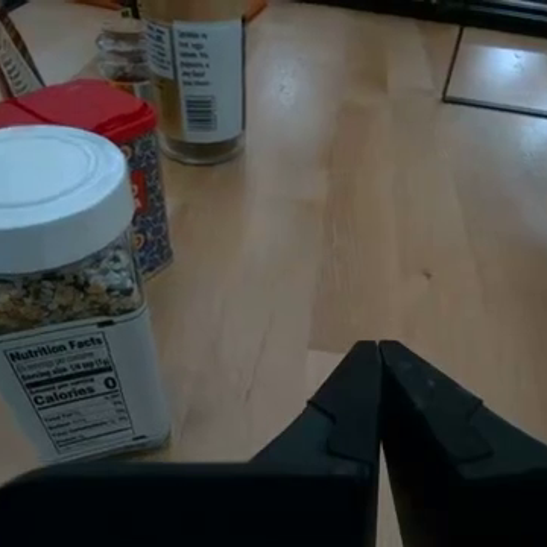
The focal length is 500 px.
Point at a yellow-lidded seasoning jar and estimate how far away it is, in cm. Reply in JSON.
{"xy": [196, 31], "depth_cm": 25.9}
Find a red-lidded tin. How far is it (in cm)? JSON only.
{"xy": [85, 105], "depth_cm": 18.9}
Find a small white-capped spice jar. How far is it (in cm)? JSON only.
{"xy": [20, 196], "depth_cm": 10.5}
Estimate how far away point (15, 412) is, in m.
0.14
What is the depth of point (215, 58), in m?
0.27
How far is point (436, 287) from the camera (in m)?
0.26
